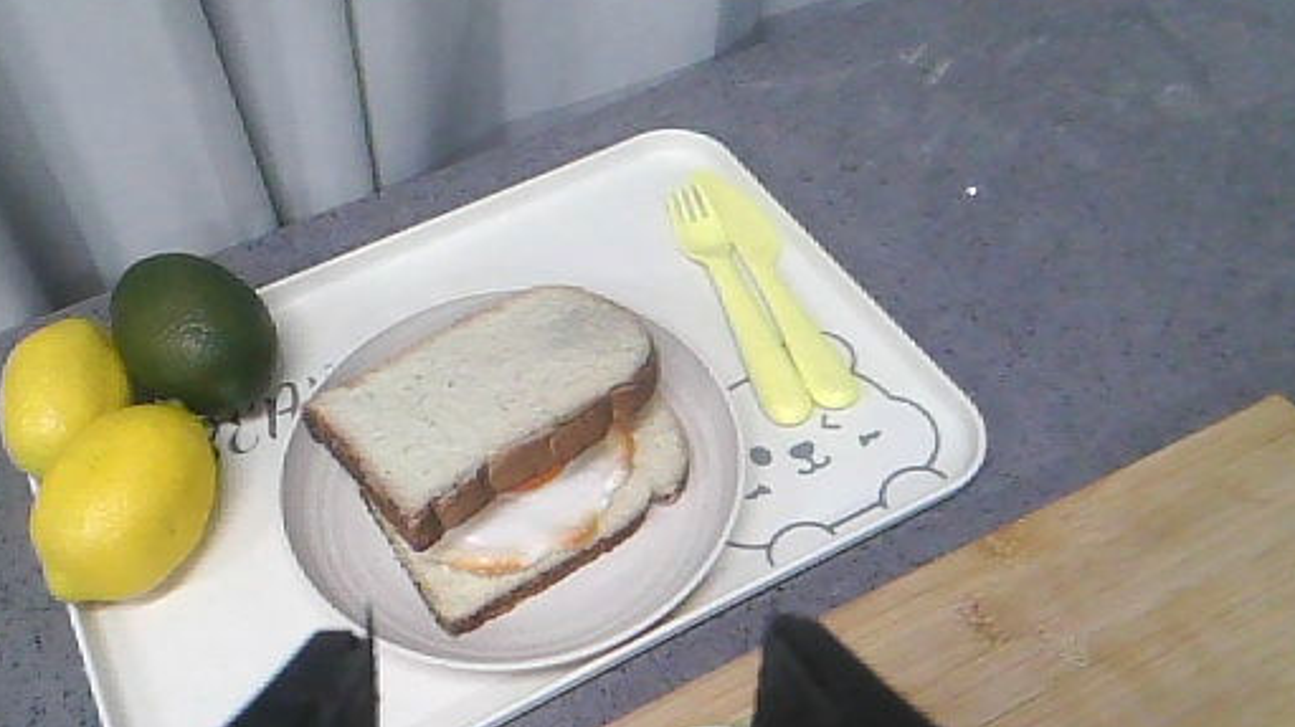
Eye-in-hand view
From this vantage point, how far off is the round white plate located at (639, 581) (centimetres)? From the lens, the round white plate located at (639, 581) is about 51.0 cm away.
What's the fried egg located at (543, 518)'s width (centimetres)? A gripper closing on the fried egg located at (543, 518) needs an opening of about 3.1 cm.
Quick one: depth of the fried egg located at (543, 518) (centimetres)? The estimated depth of the fried egg located at (543, 518) from the camera is 50.4 cm.
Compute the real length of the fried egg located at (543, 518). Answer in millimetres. Measured end to end, the fried egg located at (543, 518) is approximately 83 mm.
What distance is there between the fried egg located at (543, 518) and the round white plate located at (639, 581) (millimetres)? Taking depth into account, the fried egg located at (543, 518) and the round white plate located at (639, 581) are 48 mm apart.
